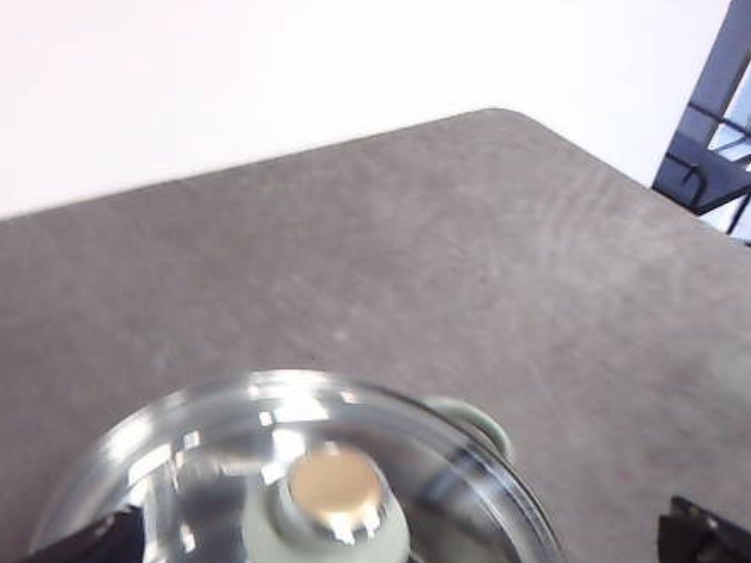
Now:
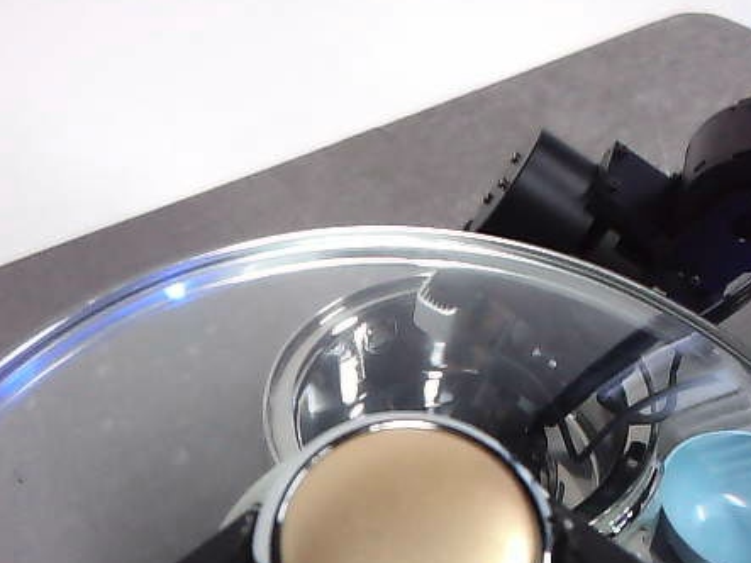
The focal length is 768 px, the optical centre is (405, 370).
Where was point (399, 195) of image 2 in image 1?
[203, 266]
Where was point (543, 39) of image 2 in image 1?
[363, 112]
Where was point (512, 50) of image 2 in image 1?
[332, 117]
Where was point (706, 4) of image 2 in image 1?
[515, 103]
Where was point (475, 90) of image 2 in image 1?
[290, 154]
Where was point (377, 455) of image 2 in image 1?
moved
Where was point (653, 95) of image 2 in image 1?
[475, 188]
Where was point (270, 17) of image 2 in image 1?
[51, 32]
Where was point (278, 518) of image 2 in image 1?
moved
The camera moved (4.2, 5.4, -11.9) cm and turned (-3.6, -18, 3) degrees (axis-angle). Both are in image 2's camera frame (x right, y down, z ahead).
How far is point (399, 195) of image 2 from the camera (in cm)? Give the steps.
Same point in image 1: (203, 266)
Lens distortion: small
Corrected for the turn = (203, 266) rotated by (3.6, 18, -3) degrees = (442, 225)
Shift in x = 442 - 399 = 43 px
Pixels from centre = 442 - 405 = 37 px
Depth = (focal length * move right - pixels from centre * move ahead) / shift = (768 * 4.2 - 37 * (-11.9)) / 43 = (3225.6 - (-440.3)) / 43 = 3665.9 / 43 = 85.3 cm
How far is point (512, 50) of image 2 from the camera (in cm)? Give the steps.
Same point in image 1: (332, 117)
Lens distortion: small
Corrected for the turn = (332, 117) rotated by (3.6, 18, -3) degrees = (562, 55)
Shift in x = 562 - 512 = 50 px
Pixels from centre = 562 - 405 = 157 px
Depth = (focal length * move right - pixels from centre * move ahead) / shift = (768 * 4.2 - 157 * (-11.9)) / 50 = (3225.6 - (-1868.3)) / 50 = 5093.9 / 50 = 101.9 cm
